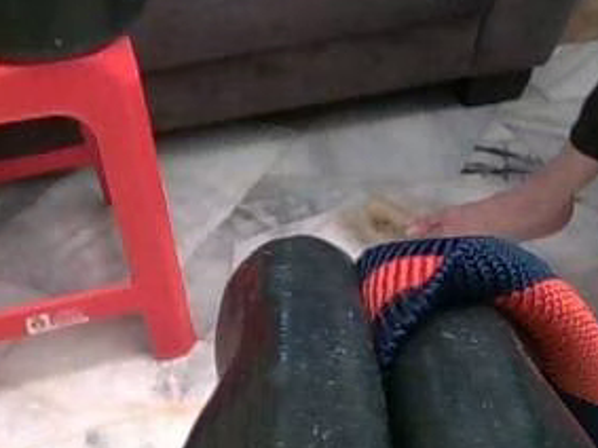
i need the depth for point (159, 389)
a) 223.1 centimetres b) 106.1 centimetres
b
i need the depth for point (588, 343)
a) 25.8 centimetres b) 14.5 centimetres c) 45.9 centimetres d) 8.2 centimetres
d
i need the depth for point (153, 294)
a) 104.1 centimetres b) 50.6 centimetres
a
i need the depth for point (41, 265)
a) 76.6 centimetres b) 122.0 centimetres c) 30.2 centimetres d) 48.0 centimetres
b
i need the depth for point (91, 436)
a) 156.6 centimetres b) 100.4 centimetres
b
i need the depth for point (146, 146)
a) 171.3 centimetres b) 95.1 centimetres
b
